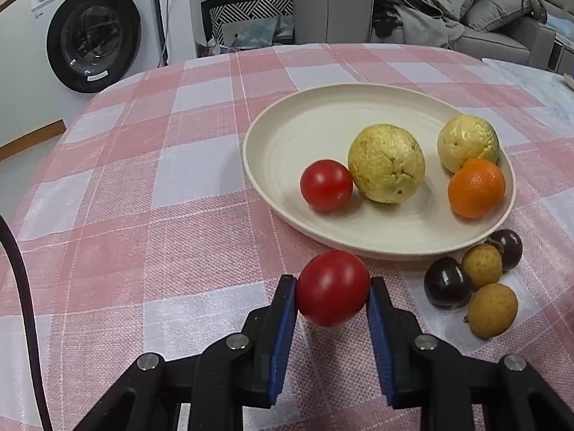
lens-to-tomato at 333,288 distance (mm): 108
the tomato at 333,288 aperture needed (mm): 31
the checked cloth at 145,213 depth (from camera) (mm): 183
